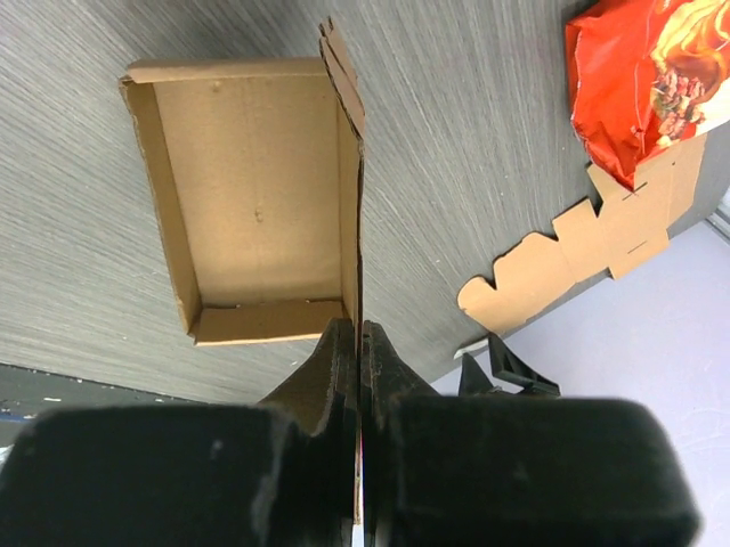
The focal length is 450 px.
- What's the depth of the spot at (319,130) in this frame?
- roughly 19.7 cm
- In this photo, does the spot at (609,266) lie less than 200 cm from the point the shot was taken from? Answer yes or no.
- yes
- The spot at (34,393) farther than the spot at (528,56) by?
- roughly 5.5 cm
